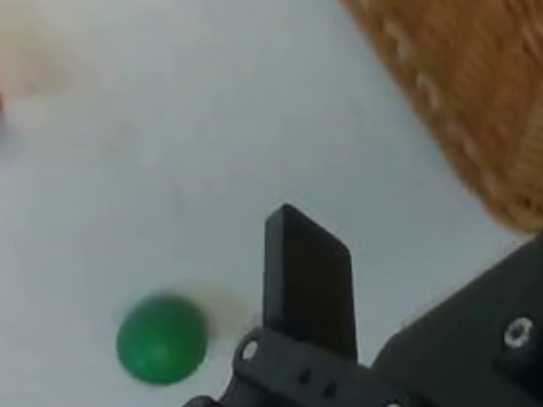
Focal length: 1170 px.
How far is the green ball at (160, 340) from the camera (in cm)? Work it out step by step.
Physical size ≈ 4.3 cm
Edges: (118, 340), (207, 340)
Size in the image = 207 − 118 = 89 px
Depth = focal length × physical size ÷ size in the image = 1170 × 4.3 ÷ 89 = 56.5 cm
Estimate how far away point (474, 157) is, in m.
0.420
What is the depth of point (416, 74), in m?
0.397
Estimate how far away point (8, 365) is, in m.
0.633
